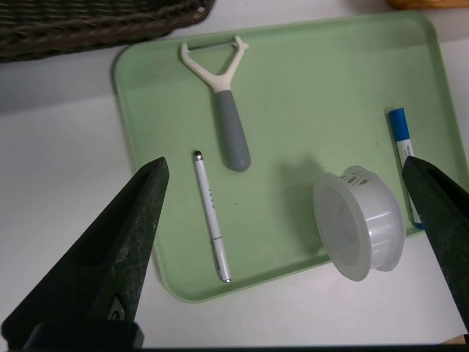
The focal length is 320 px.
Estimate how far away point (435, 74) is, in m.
0.399
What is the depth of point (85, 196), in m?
0.312
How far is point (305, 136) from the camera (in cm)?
36.1
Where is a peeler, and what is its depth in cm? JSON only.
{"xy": [235, 144], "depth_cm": 32.6}
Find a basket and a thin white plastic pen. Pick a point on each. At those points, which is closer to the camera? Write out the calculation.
Basket: at (5, 31), depth ≈ 21.1 cm
Thin white plastic pen: at (201, 170), depth ≈ 33.0 cm
Comparison: 21.1 < 33.0
Closer: basket
